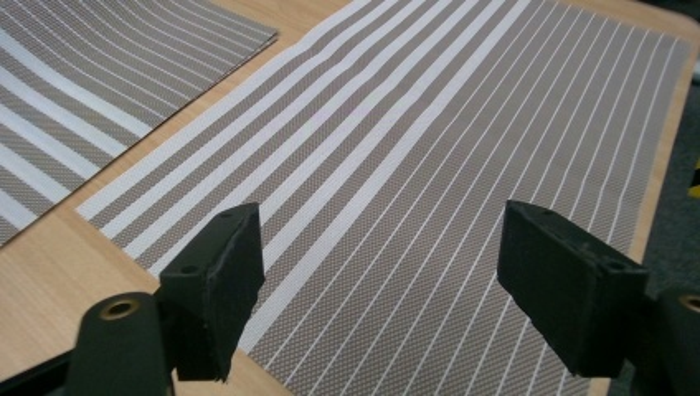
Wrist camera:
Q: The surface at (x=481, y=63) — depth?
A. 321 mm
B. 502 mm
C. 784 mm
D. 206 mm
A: A
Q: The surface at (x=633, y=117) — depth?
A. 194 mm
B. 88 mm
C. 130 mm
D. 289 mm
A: D
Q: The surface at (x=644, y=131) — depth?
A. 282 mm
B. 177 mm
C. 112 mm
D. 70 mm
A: A
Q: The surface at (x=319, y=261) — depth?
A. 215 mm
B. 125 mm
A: A
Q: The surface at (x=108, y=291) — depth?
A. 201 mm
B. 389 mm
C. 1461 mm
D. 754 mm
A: A
